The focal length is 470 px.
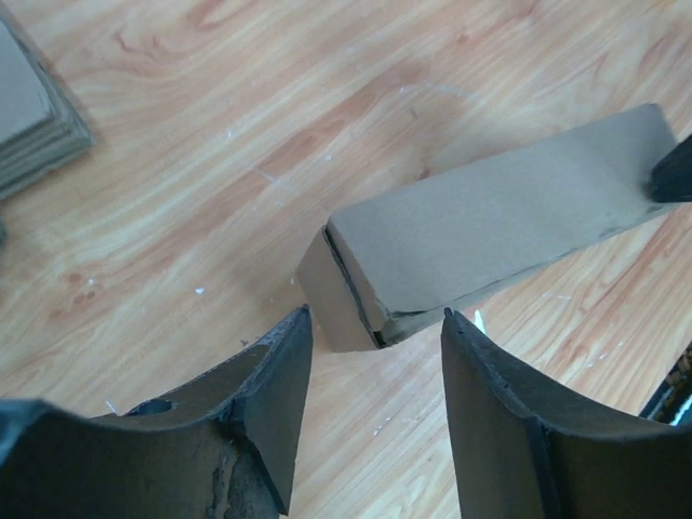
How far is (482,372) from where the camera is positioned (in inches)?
3.58

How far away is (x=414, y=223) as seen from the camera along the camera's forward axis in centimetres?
16.8

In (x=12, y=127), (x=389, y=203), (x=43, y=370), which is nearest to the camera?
(x=389, y=203)

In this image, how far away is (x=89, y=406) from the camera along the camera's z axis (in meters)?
0.228

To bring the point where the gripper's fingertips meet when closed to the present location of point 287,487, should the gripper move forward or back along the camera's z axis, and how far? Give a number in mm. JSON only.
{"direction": "back", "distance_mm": 41}

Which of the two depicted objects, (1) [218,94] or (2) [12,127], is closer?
(2) [12,127]

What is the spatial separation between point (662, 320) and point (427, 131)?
0.673 feet

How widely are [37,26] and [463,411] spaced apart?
29.0cm

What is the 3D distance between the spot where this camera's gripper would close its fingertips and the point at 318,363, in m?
0.112

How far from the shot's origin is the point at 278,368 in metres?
0.096

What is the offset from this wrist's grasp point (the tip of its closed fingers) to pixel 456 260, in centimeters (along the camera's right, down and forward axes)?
(3.0, -1.9, 1.6)

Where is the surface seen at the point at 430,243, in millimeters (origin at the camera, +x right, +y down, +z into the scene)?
(31, -6, 166)

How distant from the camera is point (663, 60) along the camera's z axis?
1.143 ft

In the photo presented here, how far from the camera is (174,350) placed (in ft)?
0.786

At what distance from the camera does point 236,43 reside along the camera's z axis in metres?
0.279

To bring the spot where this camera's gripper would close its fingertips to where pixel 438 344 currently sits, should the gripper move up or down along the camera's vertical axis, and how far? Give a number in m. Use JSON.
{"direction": "down", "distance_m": 0.030}

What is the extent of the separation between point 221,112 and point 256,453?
229 millimetres

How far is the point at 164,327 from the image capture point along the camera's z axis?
241 millimetres

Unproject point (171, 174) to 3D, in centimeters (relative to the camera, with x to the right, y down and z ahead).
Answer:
(-9.2, -4.5, 25.7)

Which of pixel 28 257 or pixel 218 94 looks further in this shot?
pixel 218 94

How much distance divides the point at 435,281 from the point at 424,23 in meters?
0.223

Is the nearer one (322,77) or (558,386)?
(558,386)

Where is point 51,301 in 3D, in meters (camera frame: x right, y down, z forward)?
(-0.141, 0.020, 0.234)

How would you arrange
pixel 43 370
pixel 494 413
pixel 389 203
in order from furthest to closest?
pixel 43 370
pixel 389 203
pixel 494 413

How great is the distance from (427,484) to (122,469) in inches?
9.44

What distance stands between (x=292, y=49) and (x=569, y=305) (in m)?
0.235

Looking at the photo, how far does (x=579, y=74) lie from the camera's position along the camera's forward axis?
12.90 inches
